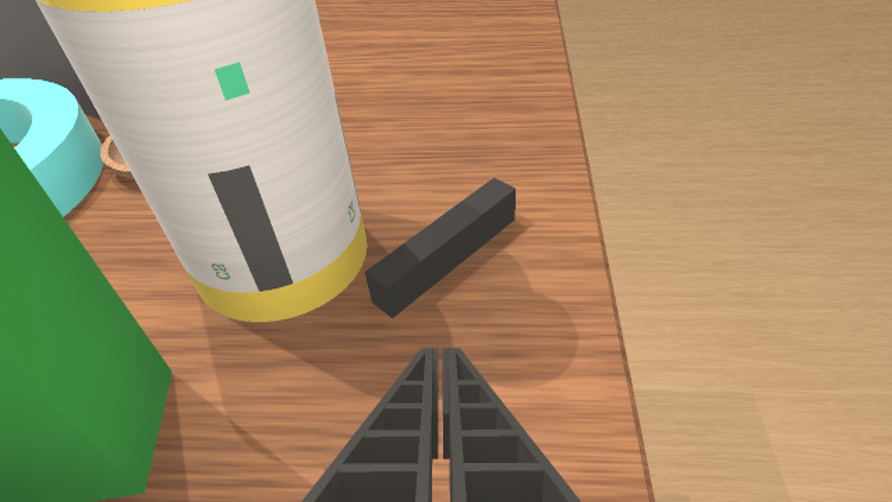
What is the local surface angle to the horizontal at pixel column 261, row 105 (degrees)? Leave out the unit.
90

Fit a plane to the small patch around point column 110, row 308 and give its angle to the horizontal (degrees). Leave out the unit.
90

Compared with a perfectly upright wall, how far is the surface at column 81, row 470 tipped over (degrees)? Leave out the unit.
0

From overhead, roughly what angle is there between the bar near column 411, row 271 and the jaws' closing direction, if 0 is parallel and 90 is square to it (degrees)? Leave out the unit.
46

